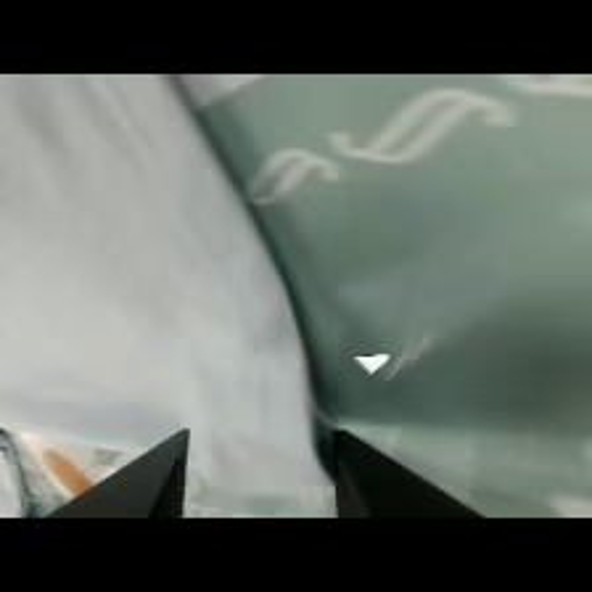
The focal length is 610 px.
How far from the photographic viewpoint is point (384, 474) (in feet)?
0.513

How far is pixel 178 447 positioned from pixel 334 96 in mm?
107

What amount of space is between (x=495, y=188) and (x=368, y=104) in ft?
0.088

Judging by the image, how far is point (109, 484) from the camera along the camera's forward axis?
0.479 ft

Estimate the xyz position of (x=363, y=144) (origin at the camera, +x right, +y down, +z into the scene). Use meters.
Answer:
(0.020, -0.035, 0.114)

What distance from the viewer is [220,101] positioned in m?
0.126

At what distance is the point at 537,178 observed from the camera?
0.329 feet

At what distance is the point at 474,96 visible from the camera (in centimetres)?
9.8

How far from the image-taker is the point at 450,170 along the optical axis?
0.355ft

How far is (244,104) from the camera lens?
0.404 ft

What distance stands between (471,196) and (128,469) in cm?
10.5

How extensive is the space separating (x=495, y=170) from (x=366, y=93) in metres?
0.026

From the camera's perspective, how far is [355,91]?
0.354ft

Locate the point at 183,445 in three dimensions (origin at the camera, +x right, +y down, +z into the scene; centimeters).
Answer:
(-2.2, 3.4, 17.9)

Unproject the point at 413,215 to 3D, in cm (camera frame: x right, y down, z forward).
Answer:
(3.1, -2.2, 11.8)

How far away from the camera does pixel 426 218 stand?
0.117 metres
